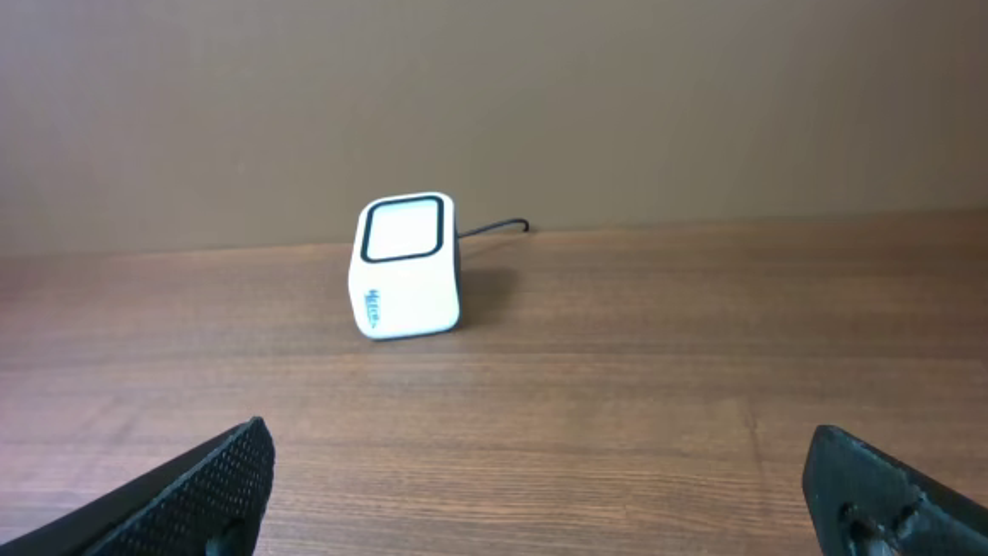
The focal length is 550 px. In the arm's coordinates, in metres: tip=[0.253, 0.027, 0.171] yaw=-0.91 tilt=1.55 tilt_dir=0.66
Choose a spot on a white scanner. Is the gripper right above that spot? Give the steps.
White scanner: at (405, 264)
Spot straight below the gripper: below the image
Gap right in the image: about -0.126 m
Gap up in the image: about 0.335 m
Image right, in the arm's axes = (cos(yaw), sin(yaw)) = (cos(-0.91), sin(-0.91)) = (0.614, -0.790)
Image up, in the arm's axes = (-sin(yaw), cos(yaw)) = (0.790, 0.614)
Move = gap right * image right + gap up * image up = -0.126 * (0.614, -0.790) + 0.335 * (0.790, 0.614) = (0.187, 0.305) m
Goal = tip + move = (0.253, 0.027) + (0.187, 0.305) = (0.440, 0.332) m
Length of the move = sqrt(0.187^2 + 0.305^2) = 0.358 m
Lined up (within 0.02 m)? 0.358 >= 0.02, so no
